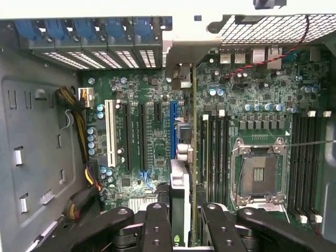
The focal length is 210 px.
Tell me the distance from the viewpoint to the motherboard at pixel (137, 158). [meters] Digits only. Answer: 0.278
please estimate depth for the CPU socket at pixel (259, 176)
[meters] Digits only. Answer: 0.284
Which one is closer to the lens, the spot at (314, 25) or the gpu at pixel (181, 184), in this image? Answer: gpu at pixel (181, 184)
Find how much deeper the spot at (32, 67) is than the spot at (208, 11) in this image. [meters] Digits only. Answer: 0.058
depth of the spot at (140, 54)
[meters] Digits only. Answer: 0.186
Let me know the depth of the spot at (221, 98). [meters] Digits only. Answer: 0.271
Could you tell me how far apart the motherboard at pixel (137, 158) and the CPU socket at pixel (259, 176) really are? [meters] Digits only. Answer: 0.171
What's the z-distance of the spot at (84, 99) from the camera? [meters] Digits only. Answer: 0.230
